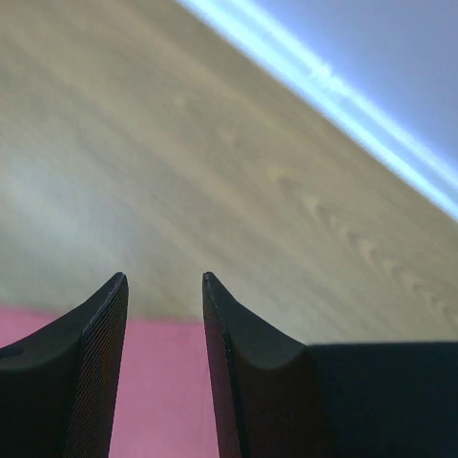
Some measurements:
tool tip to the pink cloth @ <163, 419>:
151 millimeters.
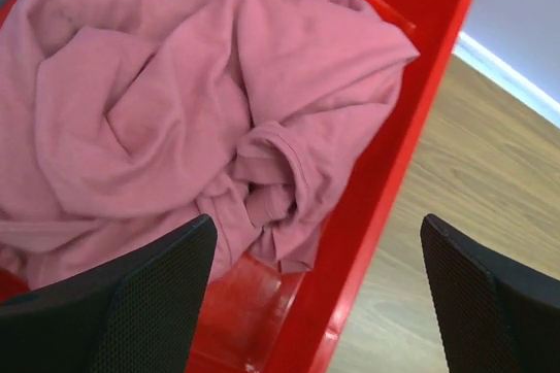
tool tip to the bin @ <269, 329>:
229 millimeters.
